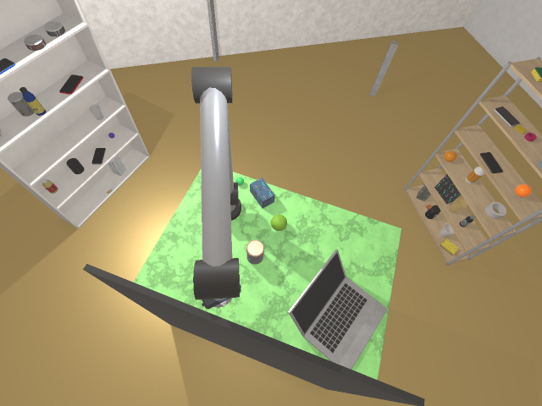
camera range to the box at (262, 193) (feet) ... 4.8
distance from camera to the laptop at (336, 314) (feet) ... 4.1
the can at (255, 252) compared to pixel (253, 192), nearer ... can at (255, 252)
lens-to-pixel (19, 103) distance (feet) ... 5.2
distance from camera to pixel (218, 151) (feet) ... 2.8
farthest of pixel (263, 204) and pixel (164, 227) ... pixel (164, 227)
